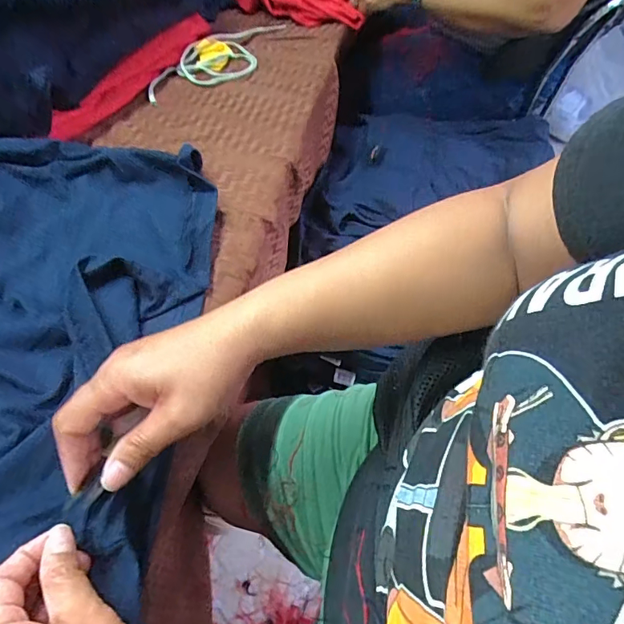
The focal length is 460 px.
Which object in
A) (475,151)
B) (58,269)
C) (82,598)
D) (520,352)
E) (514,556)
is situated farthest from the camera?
(475,151)

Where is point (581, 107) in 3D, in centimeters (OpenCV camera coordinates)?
(94.4, -71.4, 160.0)

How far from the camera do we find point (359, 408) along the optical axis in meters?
0.43

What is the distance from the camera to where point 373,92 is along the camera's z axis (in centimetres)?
106.5

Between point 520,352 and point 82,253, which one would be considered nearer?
point 520,352

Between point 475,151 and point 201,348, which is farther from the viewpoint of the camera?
point 475,151

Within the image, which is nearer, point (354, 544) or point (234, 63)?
point (354, 544)

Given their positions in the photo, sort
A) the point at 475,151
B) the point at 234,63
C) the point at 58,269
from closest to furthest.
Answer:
the point at 58,269 < the point at 234,63 < the point at 475,151

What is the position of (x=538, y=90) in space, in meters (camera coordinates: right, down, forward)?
(0.441, -0.431, 0.889)

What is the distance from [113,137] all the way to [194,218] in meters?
0.24

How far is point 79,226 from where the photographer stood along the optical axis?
16.43 inches

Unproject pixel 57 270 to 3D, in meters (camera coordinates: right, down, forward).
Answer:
(-0.218, -0.035, 0.392)

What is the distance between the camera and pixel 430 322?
296 mm

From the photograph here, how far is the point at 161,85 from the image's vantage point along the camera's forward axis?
653 mm

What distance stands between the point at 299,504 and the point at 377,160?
0.58 m

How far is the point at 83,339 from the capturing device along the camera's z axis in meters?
0.33

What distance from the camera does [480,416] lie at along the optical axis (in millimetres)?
202

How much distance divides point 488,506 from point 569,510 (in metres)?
0.04

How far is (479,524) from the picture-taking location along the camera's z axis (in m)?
0.18

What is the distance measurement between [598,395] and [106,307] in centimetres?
32.1

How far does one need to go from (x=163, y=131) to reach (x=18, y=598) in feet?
1.65

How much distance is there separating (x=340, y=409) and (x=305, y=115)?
39.1 centimetres

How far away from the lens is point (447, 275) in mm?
279
